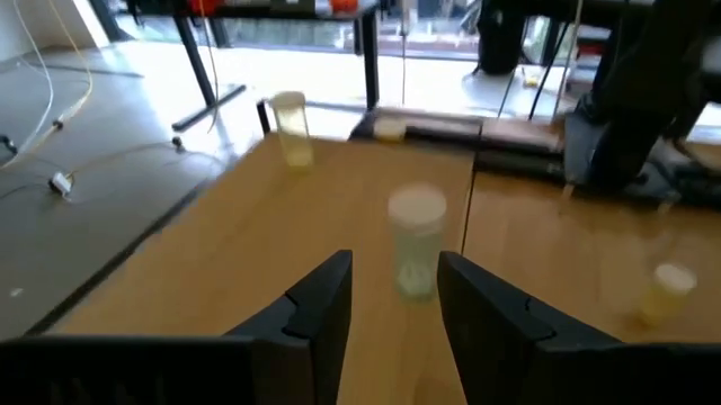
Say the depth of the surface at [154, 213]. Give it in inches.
Approximately 67.7 in.
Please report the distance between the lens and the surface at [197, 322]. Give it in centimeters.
Approximately 19.7 cm.
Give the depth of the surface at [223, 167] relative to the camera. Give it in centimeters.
Approximately 196.7 cm.
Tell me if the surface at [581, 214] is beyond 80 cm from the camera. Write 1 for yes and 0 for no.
0
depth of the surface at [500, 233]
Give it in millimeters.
Approximately 436 mm.
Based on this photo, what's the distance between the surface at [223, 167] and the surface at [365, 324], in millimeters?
Approximately 1949 mm.
